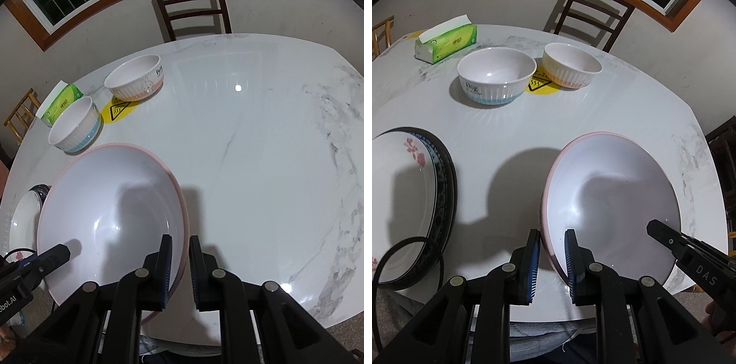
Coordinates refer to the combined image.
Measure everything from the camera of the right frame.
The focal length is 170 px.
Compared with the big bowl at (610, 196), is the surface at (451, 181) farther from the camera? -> No
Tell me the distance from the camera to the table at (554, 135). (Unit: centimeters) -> 24.6
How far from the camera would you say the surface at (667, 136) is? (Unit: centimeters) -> 35.9
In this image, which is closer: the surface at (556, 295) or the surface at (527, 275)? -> surface at (527, 275)
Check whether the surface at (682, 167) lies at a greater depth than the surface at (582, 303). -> Yes
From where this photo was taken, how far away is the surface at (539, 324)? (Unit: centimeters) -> 16.2
